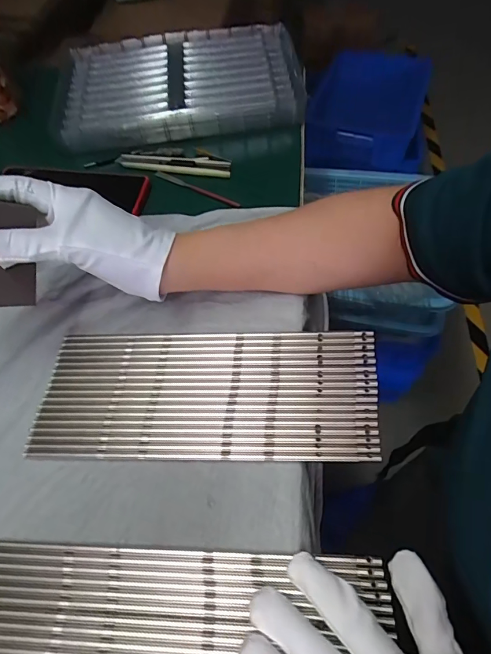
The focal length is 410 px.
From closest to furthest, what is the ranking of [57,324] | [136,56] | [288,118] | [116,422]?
[116,422] → [57,324] → [288,118] → [136,56]

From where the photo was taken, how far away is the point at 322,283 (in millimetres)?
336

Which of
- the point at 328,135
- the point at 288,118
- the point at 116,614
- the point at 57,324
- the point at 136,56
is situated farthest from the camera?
the point at 328,135

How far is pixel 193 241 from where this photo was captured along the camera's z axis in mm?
309

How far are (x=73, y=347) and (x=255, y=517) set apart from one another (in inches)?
7.79

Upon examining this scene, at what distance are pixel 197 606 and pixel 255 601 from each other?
0.038 metres

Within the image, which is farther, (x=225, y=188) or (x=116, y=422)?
(x=225, y=188)

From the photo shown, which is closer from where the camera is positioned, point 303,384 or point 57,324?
point 303,384

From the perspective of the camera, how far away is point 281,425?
294mm

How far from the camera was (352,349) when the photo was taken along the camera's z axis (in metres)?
0.319

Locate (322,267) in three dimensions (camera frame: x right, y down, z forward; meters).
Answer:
(0.061, -0.047, 0.319)

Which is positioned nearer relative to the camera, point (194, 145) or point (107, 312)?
point (107, 312)

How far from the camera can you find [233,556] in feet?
0.843

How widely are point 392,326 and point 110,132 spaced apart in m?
0.537

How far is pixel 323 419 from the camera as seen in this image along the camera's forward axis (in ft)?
0.964

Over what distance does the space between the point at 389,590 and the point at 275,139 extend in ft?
1.381

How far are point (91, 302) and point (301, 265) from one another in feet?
0.610

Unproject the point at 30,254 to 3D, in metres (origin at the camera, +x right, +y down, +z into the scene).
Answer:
(-0.139, -0.047, 0.263)

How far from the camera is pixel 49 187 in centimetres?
28.0

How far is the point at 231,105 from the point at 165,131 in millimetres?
77

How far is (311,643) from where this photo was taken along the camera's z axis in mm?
218

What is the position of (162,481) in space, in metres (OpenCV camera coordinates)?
(-0.058, 0.109, 0.285)

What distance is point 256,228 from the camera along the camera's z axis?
0.313 meters
